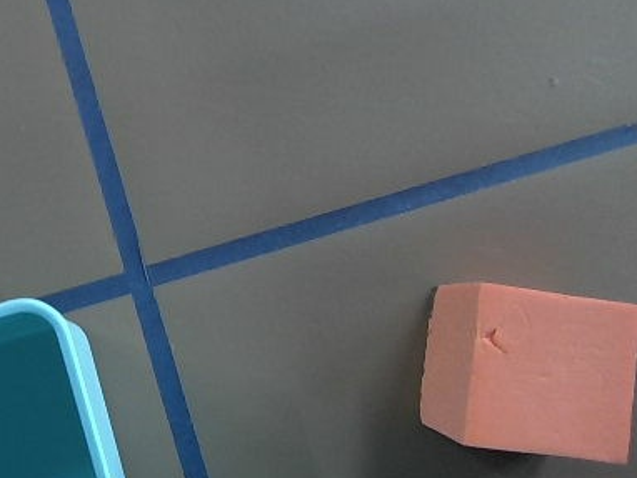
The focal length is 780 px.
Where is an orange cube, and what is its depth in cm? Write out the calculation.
Position in the image: (534, 370)
Edges: (423, 358), (635, 383)
Size in pixels = √((635 - 423)² + (383 - 358)²) = 213 px
True size ≈ 8.2 cm
Distance from the camera = focal length × true size / size in pixels = 780 × 8.2 / 213 = 30.0 cm
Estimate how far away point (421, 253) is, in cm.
34.8
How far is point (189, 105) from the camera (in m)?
0.348
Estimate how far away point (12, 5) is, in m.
0.347
